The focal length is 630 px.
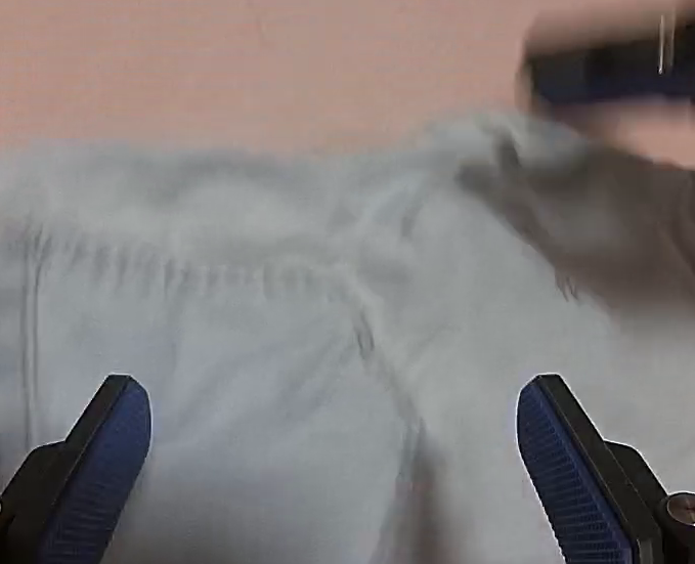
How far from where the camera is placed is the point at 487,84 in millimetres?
302

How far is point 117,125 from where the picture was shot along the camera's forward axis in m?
0.23

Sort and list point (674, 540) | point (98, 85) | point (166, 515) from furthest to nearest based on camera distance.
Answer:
point (98, 85)
point (166, 515)
point (674, 540)

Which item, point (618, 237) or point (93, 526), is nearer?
point (93, 526)

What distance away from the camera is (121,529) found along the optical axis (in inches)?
5.77

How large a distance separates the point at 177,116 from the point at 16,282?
10.1 centimetres

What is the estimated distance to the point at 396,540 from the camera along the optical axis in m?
0.17

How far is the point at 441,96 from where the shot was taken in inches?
11.25

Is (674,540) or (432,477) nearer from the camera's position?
(674,540)

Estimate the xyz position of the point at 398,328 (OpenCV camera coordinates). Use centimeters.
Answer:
(1.7, 1.5, 20.6)

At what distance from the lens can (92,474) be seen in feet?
0.28

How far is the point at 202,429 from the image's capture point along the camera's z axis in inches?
6.60

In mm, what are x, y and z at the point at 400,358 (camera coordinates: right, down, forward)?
(17, 24, 199)

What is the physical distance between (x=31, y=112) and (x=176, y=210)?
83 mm

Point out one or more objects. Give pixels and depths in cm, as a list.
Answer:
- pants [239,335]: 18.7 cm

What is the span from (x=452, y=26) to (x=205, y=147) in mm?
184

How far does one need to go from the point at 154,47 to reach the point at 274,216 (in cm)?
11.5

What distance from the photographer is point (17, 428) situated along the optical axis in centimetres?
15.0
